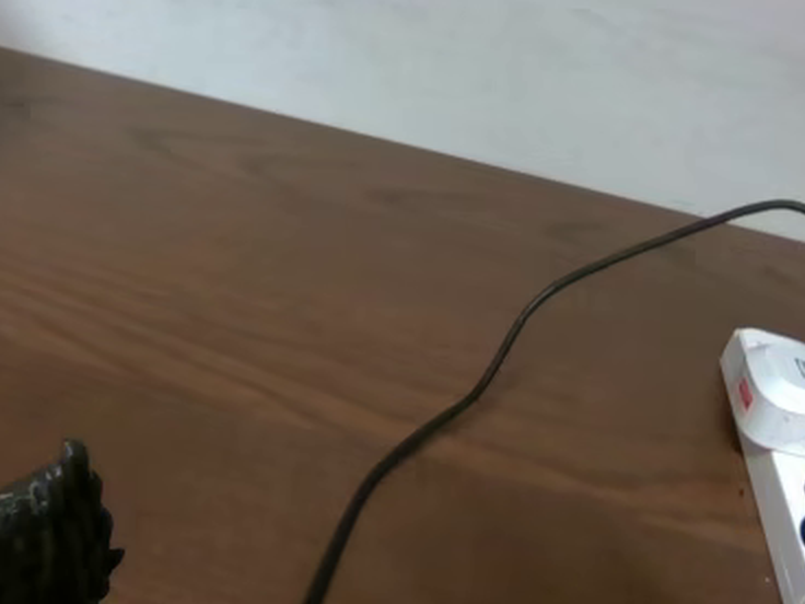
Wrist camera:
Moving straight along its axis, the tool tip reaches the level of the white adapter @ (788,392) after 19.5 centimeters.
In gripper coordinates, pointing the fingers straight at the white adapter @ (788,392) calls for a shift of 15.4 centimeters to the right and 11.6 centimeters down.
